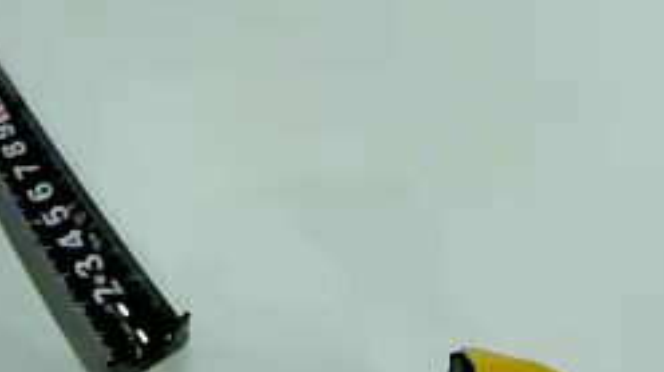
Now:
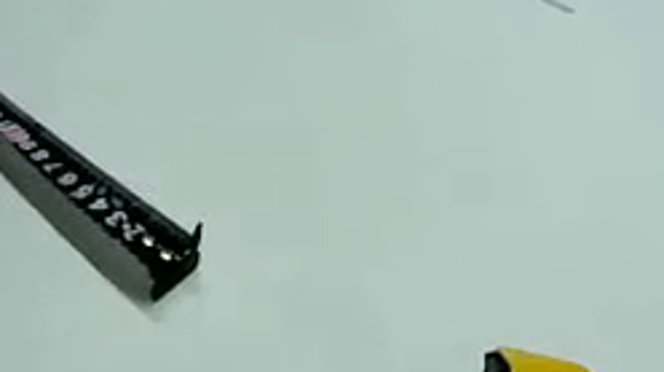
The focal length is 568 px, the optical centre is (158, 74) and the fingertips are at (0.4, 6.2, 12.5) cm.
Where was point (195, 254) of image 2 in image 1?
[179, 333]
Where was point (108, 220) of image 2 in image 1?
[78, 267]
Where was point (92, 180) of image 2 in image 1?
[70, 200]
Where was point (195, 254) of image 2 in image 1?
[179, 333]
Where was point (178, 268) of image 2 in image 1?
[156, 352]
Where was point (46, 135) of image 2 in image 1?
[27, 120]
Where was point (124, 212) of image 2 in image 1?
[100, 258]
